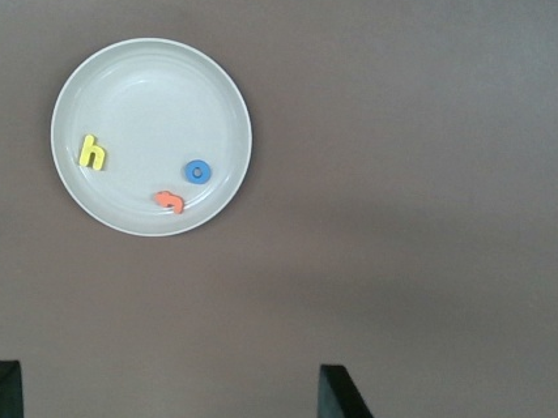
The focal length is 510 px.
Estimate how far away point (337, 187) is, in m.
0.537
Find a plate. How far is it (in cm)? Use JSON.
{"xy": [150, 127], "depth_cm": 51.8}
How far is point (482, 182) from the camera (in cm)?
53.6
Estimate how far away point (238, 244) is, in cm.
55.3
